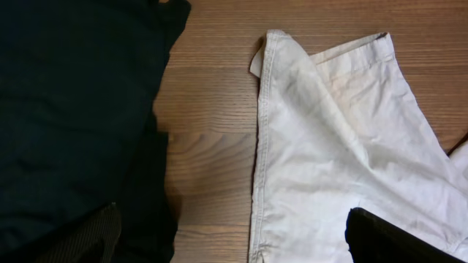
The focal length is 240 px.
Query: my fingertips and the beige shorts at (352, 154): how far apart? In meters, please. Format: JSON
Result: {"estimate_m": 0.286}
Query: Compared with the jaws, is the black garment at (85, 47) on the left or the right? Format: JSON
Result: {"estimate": "left"}
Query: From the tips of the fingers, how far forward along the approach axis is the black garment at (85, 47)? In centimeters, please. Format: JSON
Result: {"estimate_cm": 23.1}
